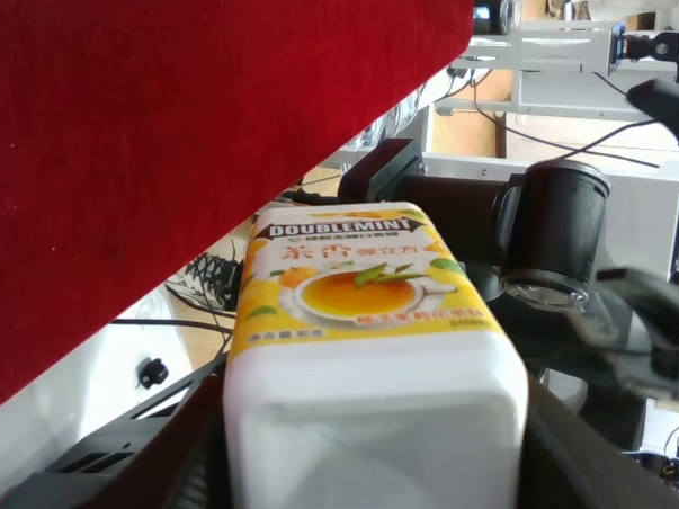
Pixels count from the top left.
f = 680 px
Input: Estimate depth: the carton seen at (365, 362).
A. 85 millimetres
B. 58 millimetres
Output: A.
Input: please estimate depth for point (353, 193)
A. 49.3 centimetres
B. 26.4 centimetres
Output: A.
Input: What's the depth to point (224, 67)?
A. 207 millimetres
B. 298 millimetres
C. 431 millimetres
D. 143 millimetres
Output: C.
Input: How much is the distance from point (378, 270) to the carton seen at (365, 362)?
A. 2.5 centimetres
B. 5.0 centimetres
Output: A.
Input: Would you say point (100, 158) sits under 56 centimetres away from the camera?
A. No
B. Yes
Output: B.
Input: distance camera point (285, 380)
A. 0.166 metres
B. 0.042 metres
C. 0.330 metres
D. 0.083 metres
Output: D.
